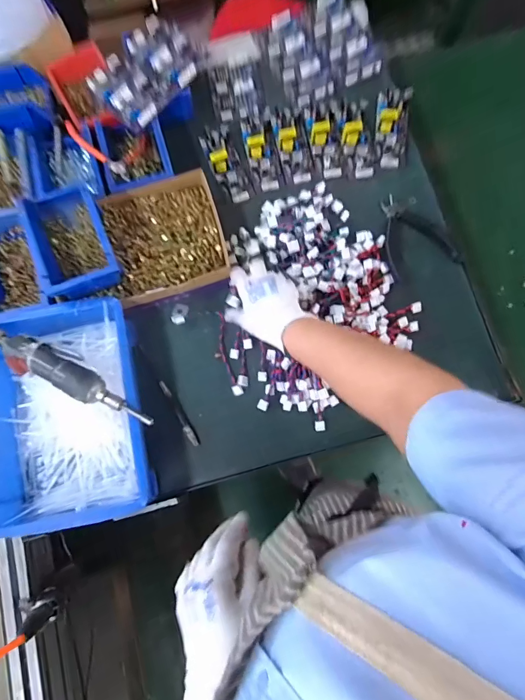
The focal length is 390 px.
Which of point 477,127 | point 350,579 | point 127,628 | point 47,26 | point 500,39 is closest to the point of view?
point 350,579

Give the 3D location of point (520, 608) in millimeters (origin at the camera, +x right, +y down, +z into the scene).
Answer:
(115, 116, 172)

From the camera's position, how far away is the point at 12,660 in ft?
1.636

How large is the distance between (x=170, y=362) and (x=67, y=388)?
0.523ft

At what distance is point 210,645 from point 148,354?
15.87 inches

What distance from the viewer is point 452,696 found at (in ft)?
0.560

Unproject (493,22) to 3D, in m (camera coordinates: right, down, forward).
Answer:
(0.794, -1.124, 1.465)

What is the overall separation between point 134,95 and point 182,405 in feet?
1.643

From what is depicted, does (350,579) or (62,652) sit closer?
(350,579)

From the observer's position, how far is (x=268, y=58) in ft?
2.478

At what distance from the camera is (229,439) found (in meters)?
0.580

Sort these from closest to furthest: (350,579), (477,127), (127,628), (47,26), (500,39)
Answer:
1. (350,579)
2. (47,26)
3. (500,39)
4. (477,127)
5. (127,628)

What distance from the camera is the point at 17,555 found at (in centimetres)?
53.2

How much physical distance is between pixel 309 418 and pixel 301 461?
29.33 inches

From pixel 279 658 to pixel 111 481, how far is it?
0.369 meters

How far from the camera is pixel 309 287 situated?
617 millimetres

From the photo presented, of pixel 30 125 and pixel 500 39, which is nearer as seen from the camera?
pixel 30 125

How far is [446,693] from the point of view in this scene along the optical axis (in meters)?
0.173

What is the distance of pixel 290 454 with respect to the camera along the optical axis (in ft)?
1.901

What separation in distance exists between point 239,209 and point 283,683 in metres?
0.627

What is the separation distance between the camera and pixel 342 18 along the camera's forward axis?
2.529ft

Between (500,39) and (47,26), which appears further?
(500,39)

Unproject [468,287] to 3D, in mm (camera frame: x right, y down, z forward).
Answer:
(325, -96, 642)
